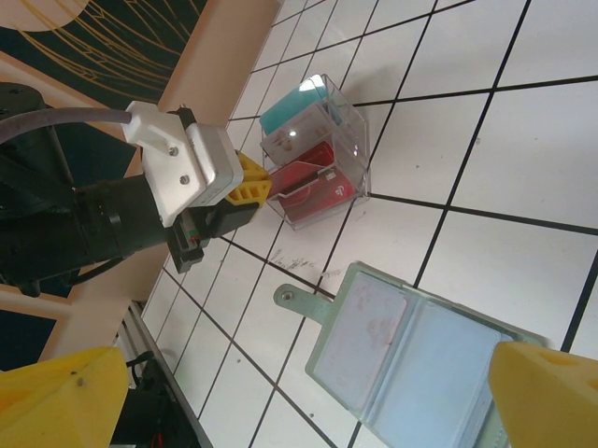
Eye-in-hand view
- How far from pixel (422, 373) is pixel (141, 27)? (Unit: m)
- 0.712 metres.
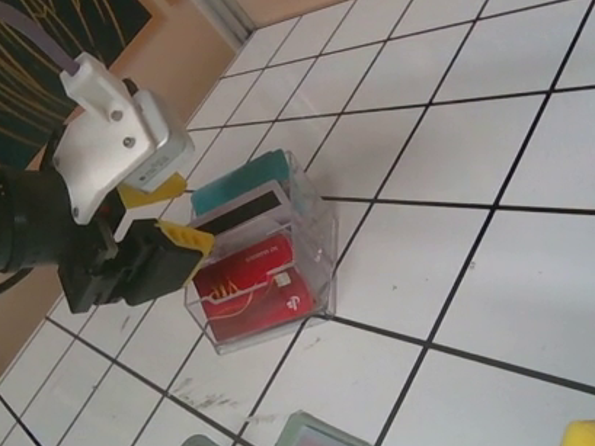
- How far from pixel (230, 307) is pixel (490, 23)? (Unit: m)
- 0.320 metres.
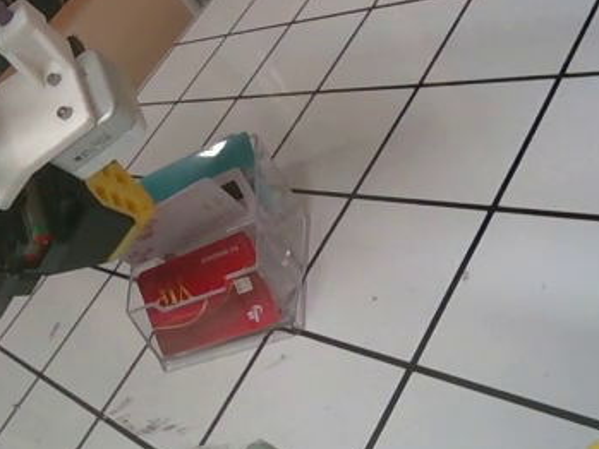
- How far from pixel (502, 228) is pixel (253, 326)? (Unit: m)
- 0.149 metres.
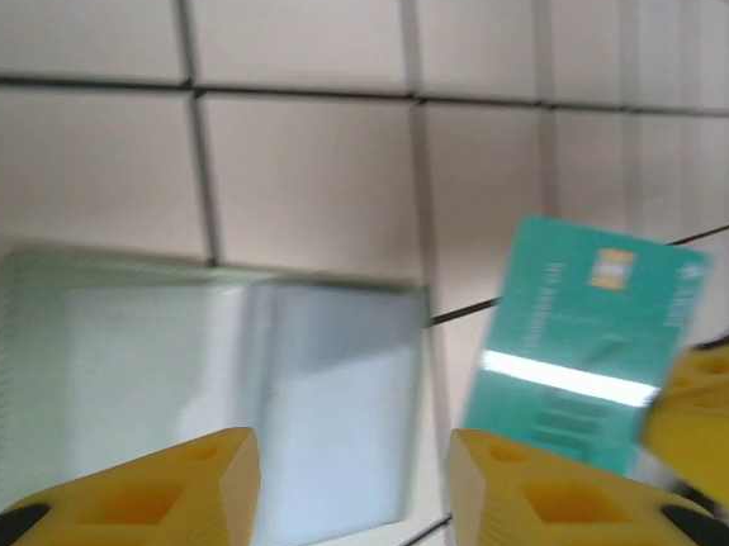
- How far from pixel (303, 96) is pixel (327, 224)? (Unit: m)
- 0.048 metres.
